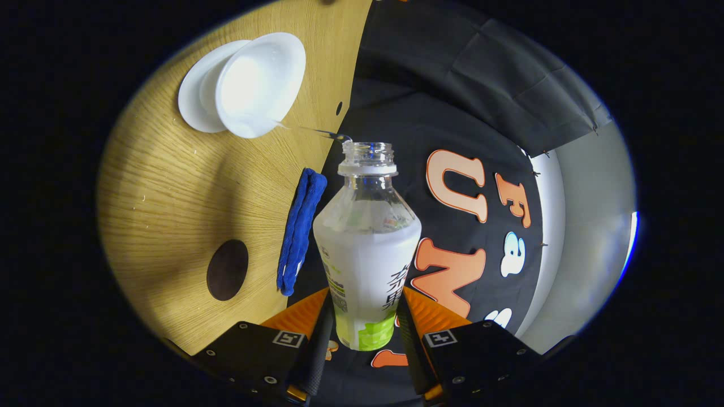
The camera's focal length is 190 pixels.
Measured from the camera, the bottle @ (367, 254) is 7.1 cm away.
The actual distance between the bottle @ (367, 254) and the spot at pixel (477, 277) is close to 65.1 cm.
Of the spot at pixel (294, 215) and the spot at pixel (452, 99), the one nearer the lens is the spot at pixel (294, 215).
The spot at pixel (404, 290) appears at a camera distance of 11.8 cm.
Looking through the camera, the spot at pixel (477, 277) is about 51.2 cm away.
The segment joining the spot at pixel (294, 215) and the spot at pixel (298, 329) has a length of 30.7 cm.
